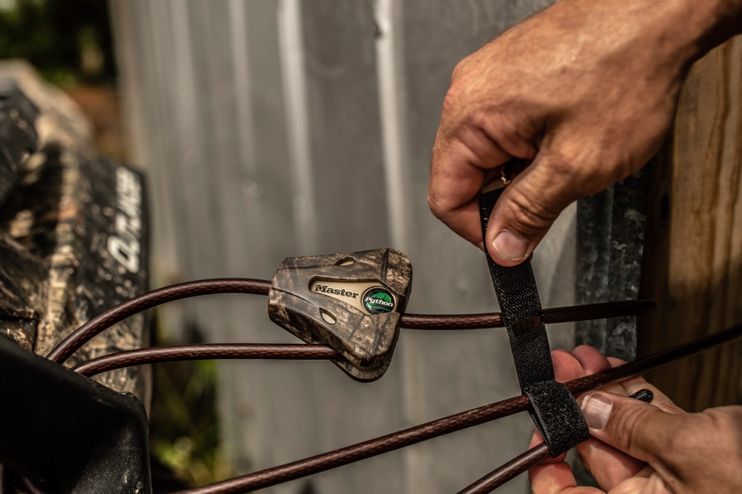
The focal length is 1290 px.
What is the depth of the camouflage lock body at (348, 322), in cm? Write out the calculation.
Endpoints: (267, 306), (406, 306)
Physical span ≈ 7.0 cm
Span in the image = 406 - 267 = 139 px
Depth = focal length * physical span / span in the image = 1290 * 7.0 / 139 = 65.0 cm
